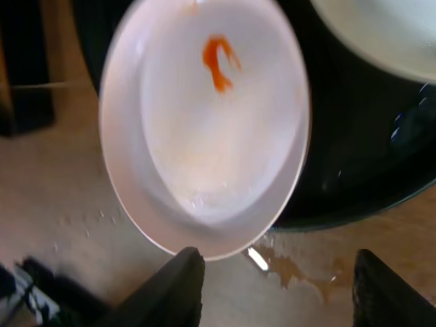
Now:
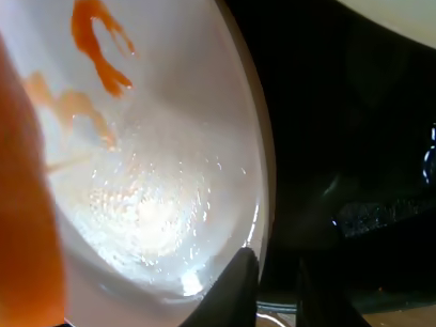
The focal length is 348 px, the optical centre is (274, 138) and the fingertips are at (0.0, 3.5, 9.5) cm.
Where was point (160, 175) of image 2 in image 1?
[235, 141]
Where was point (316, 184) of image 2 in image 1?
[330, 152]
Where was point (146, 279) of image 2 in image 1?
[205, 214]
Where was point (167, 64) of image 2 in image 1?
[256, 74]
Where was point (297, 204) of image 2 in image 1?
[318, 167]
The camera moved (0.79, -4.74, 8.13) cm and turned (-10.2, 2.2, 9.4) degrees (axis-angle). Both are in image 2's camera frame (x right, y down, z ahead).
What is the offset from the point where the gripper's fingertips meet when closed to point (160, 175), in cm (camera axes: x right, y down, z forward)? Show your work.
Same point in image 1: (235, 141)
Lens distortion: small
Without the rotation = (235, 141) rotated by (10.2, -2.2, -9.4) degrees = (217, 86)
Shift in y = 86 - 175 = -89 px
Pixels from centre = 86 - 138 = -52 px
Depth = (focal length * move down - pixels from centre * move ahead) / shift = (348 * (-4.74) - (-52) * 8.13) / (-89) = (-1649.52 - (-422.76)) / (-89) = -1226.76 / (-89) = 13.8 cm
Right of the camera = (x - centre x) * depth / focal length = (160 - 274) * 13.8 / 348 = -4.5 cm
Down from the camera = (y - centre y) * depth / focal length = (175 - 138) * 13.8 / 348 = 1.5 cm
From the fingertips = (right, down, depth) - fingertips = (-4.5, 1.5, 13.8) - (0.0, 3.5, 9.5) = (-4.5, -2.0, 4.3) cm
Between the fingers? no
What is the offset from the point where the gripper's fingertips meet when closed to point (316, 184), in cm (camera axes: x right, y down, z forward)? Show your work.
Same point in image 1: (330, 152)
Lens distortion: small
Without the rotation = (330, 152) rotated by (10.2, -2.2, -9.4) degrees = (313, 82)
Shift in y = 82 - 184 = -102 px
Pixels from centre = 82 - 138 = -56 px
Depth = (focal length * move down - pixels from centre * move ahead) / shift = (348 * (-4.74) - (-56) * 8.13) / (-102) = (-1649.52 - (-455.28)) / (-102) = -1194.24 / (-102) = 11.7 cm
Right of the camera = (x - centre x) * depth / focal length = (316 - 274) * 11.7 / 348 = 1.4 cm
Down from the camera = (y - centre y) * depth / focal length = (184 - 138) * 11.7 / 348 = 1.5 cm
From the fingertips = (right, down, depth) - fingertips = (1.4, 1.5, 11.7) - (0.0, 3.5, 9.5) = (1.4, -2.0, 2.2) cm
Between the fingers? no
